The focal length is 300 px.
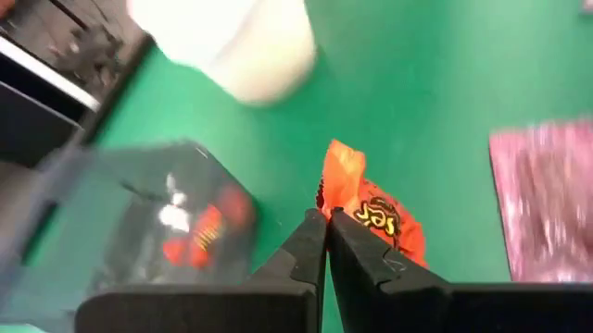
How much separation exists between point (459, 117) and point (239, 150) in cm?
19.6

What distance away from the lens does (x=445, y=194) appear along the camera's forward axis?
204 mm

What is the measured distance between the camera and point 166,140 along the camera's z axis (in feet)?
1.17

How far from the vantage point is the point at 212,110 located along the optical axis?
0.34 m

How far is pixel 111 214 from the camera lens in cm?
31.7

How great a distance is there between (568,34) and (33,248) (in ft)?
1.90

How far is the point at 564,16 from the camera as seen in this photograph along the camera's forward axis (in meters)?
0.23

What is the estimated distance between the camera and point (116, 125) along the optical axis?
1.365 feet

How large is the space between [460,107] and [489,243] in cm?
10.4

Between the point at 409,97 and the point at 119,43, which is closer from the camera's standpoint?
the point at 409,97

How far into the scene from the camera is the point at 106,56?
270.6 cm

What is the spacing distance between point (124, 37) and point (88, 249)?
3.10 meters

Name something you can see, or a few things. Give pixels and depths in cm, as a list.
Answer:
- wrapper (335,196): 11.3 cm
- packet (384,222): 11.2 cm

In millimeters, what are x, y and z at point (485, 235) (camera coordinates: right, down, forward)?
(115, 41, 184)

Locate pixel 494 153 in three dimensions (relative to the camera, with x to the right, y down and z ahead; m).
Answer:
(0.132, -0.011, 0.201)

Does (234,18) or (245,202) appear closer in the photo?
(234,18)

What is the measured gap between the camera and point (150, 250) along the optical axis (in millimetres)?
284

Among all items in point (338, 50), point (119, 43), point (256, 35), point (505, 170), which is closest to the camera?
point (505, 170)
